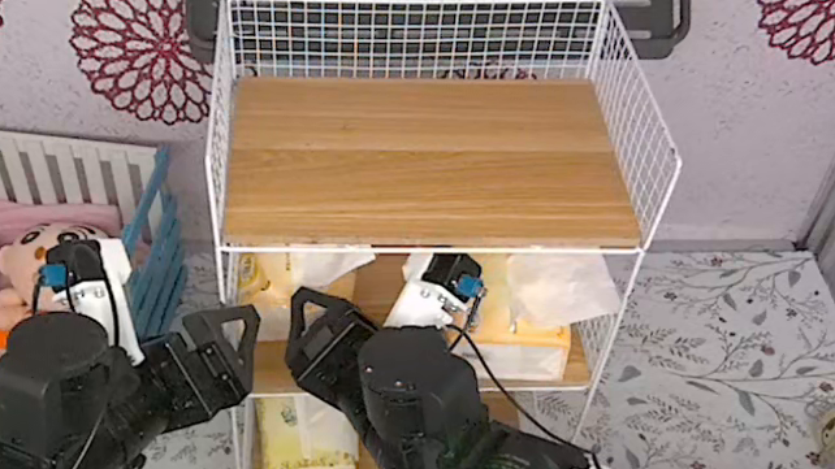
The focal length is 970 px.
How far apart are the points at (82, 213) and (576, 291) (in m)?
0.590
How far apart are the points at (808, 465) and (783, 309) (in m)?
0.233
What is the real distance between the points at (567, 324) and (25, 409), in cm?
43.0
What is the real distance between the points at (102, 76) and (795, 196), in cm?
88.3
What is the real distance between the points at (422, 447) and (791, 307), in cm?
79.2
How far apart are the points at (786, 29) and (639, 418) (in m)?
0.458
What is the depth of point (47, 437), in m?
0.534
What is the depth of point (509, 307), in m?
0.767
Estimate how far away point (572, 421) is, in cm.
108.1
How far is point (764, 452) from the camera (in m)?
1.049
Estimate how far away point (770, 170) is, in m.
1.202
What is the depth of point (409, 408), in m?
0.582
